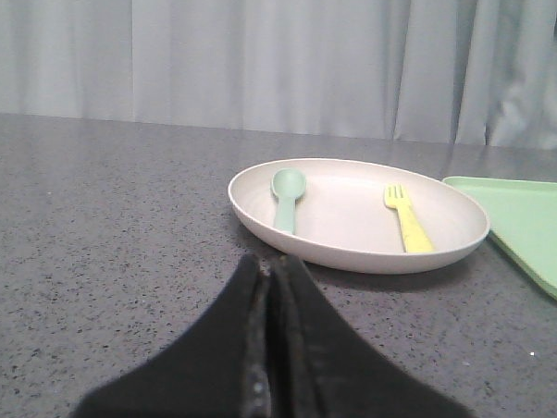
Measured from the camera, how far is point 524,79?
2.432 ft

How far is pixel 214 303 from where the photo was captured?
0.093m

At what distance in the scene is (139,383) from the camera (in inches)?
2.53

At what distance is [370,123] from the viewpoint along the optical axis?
76.3 cm

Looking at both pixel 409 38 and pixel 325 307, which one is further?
pixel 409 38

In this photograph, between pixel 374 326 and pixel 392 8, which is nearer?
pixel 374 326

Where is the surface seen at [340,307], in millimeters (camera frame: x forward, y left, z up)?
(298, -40, -63)

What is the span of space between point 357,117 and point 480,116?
0.207 m

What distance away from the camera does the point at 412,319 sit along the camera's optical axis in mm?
292

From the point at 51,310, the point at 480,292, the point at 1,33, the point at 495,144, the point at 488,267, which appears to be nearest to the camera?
the point at 51,310

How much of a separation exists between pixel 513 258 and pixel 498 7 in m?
0.508

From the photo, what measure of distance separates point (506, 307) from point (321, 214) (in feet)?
0.575

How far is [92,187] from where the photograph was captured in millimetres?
462

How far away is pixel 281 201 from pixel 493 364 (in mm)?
226

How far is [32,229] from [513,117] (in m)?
0.732

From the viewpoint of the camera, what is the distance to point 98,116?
2.450 feet

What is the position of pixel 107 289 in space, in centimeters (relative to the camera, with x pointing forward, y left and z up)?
(29.6, 11.0, -5.2)

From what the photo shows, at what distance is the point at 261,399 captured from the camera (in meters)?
0.066

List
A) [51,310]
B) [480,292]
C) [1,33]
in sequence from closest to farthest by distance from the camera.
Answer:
[51,310], [480,292], [1,33]

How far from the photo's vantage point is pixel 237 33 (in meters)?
0.705

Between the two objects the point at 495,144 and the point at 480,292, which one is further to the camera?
the point at 495,144

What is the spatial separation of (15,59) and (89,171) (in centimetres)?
34.7

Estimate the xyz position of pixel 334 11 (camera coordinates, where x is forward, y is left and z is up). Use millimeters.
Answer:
(695, -87, 308)
